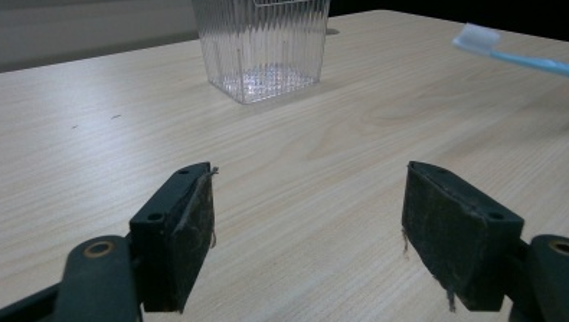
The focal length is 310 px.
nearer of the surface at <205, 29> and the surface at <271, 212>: surface at <271, 212>
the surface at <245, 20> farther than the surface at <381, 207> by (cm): 6.6
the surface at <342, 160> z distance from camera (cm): 21.9
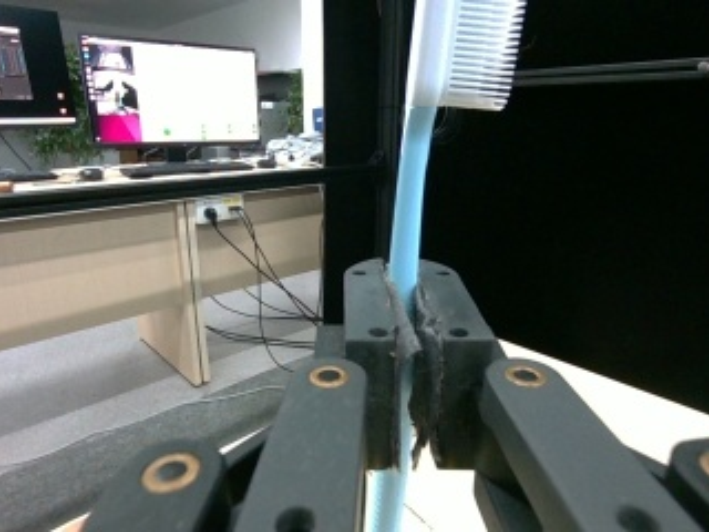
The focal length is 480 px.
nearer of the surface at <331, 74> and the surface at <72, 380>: surface at <331, 74>
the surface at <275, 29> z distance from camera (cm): 403.6
